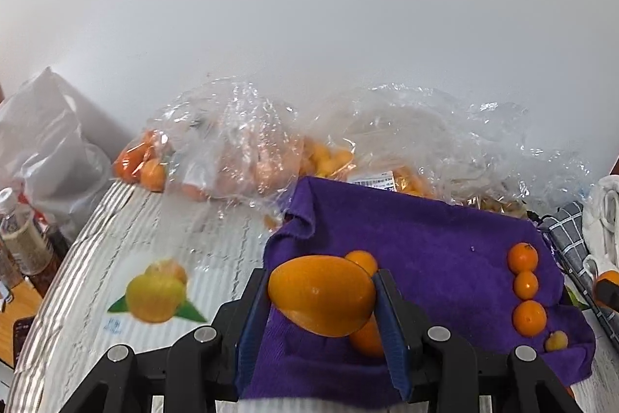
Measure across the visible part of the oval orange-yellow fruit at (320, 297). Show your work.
Real size ≈ 3.0 cm
Endpoints: (316, 334), (326, 255)
Size in the image = √((326 - 316)² + (334 - 255)²) = 80 px
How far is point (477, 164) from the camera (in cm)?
36.2
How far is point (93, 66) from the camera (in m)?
0.34
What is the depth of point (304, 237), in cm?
25.3
